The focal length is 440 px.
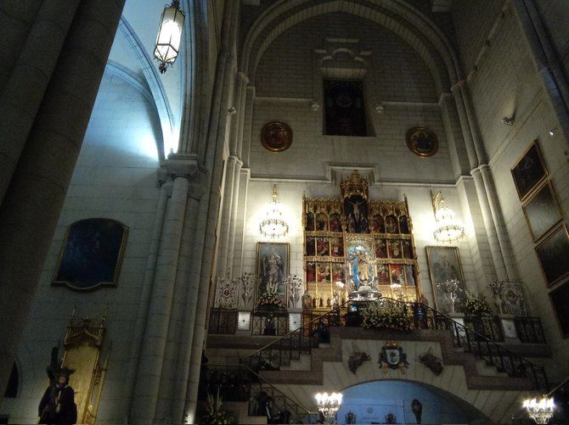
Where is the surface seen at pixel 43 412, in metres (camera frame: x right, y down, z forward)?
(-3.48, 2.90, 6.35)

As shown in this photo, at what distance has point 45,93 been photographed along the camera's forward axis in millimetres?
4133

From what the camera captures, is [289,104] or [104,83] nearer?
[104,83]

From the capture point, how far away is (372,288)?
13.5 m

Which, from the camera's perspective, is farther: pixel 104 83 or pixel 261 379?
pixel 104 83

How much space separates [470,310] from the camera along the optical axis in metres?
13.8

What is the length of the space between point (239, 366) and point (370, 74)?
15.4m

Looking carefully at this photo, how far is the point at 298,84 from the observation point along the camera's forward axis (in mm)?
19922

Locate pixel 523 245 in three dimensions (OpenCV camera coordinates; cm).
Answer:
(763, 106, 1402)

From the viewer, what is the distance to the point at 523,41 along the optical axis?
1407cm

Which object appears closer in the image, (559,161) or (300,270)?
(559,161)

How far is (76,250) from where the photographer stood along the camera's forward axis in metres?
9.83

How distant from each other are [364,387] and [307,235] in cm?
567

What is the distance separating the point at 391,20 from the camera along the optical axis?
21.3 metres

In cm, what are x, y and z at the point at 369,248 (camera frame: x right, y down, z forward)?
(308, 132, 1588)

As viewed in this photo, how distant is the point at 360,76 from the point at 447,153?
565 centimetres

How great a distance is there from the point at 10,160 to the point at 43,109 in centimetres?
71

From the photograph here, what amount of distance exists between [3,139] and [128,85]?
9.39 meters

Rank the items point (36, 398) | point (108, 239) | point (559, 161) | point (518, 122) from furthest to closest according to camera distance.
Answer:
point (518, 122)
point (559, 161)
point (108, 239)
point (36, 398)

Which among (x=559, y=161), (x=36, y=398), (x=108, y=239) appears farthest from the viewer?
(x=559, y=161)

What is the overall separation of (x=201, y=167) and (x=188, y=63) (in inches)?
105

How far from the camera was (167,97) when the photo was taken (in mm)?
11359

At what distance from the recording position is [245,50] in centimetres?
1895
